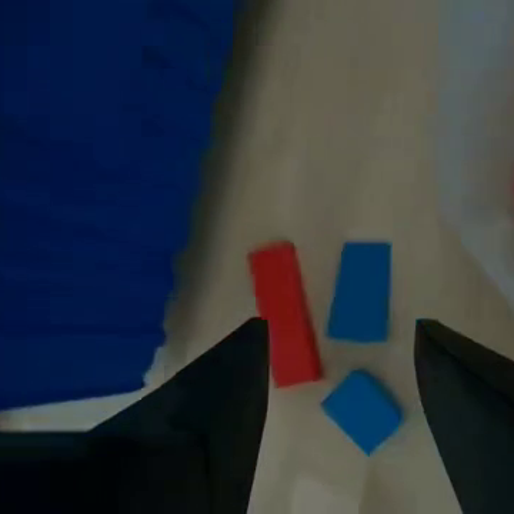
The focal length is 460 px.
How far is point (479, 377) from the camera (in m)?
0.077
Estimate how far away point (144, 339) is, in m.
0.263
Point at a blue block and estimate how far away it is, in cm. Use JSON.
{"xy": [360, 406], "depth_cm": 25.6}
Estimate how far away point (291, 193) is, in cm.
31.2
